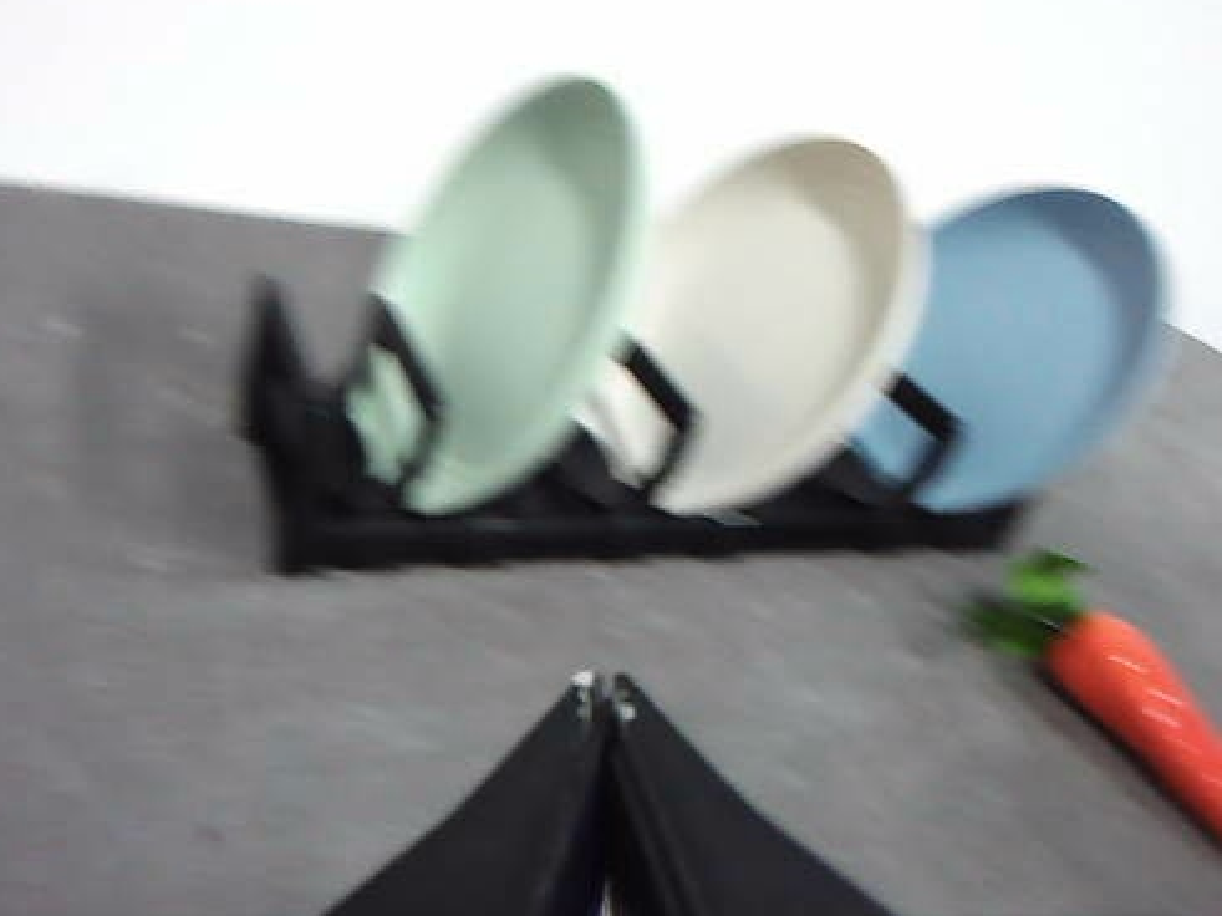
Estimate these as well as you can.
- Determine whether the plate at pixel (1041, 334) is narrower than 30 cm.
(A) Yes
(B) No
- A
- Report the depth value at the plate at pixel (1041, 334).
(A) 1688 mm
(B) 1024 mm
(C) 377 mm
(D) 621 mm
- D
